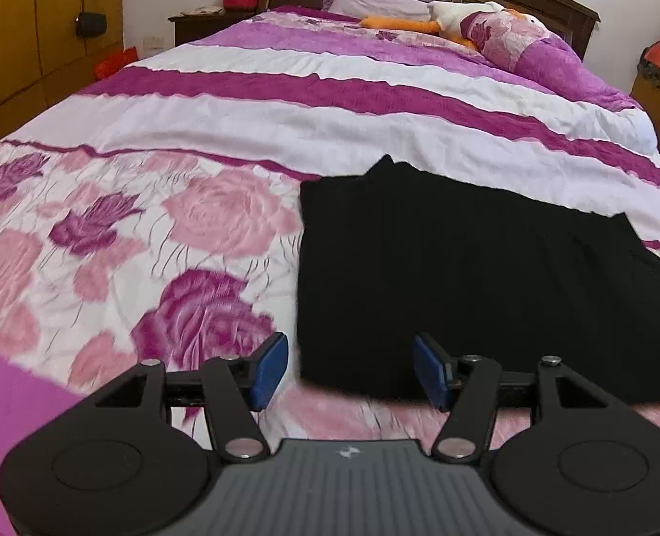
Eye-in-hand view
- Need depth of the spot at pixel x=415, y=29 from the camera. Report lengths in centimetres.
- Roughly 124.0 centimeters.
- Could you estimate how far the spot at pixel x=339, y=171 is from the camera in centimetres?
- Roughly 36.1 centimeters.
- How far from the camera would you say the spot at pixel x=402, y=135 is in centimetres?
- Roughly 40.4 centimeters.
- Now determine: the spot at pixel x=61, y=391 or the spot at pixel x=507, y=90, which is farther from the camera?
- The spot at pixel x=507, y=90.
- Along the viewing direction, how far away is the spot at pixel x=219, y=156 in centimetres?
- Roughly 35.7 centimeters.
- what is distance of the spot at pixel x=310, y=167 to the camera
Report lengths in centimetres.
- Roughly 36.1 centimeters.
